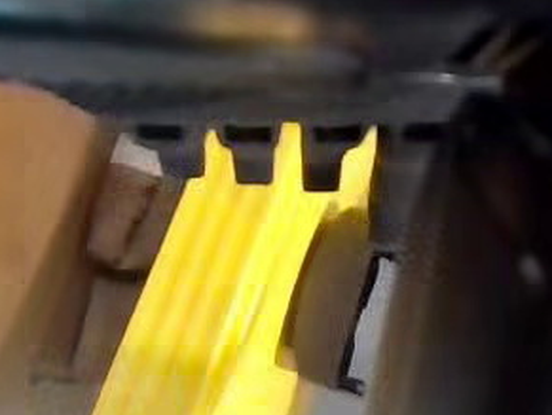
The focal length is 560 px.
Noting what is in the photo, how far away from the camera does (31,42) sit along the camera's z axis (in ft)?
0.179

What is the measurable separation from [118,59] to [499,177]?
0.129ft

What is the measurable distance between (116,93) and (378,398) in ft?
0.172

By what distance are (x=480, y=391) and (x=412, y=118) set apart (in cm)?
3.6

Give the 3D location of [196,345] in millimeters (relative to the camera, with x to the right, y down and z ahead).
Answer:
(-34, 61, 243)

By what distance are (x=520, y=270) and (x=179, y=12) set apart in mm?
38

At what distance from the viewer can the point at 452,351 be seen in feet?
0.194

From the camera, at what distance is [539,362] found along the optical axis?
1.96 inches

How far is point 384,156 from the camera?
104mm

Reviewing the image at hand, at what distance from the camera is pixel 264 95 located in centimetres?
6.7

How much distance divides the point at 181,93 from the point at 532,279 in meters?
0.043

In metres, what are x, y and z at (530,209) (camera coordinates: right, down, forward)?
(0.023, 0.000, 0.050)

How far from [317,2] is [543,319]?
34mm

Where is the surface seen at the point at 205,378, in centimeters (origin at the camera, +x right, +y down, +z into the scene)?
(-3.0, 7.5, 24.1)

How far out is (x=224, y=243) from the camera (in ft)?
0.815

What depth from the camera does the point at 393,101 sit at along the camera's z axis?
2.67 inches

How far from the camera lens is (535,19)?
5.0cm

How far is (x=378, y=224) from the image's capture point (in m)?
0.130
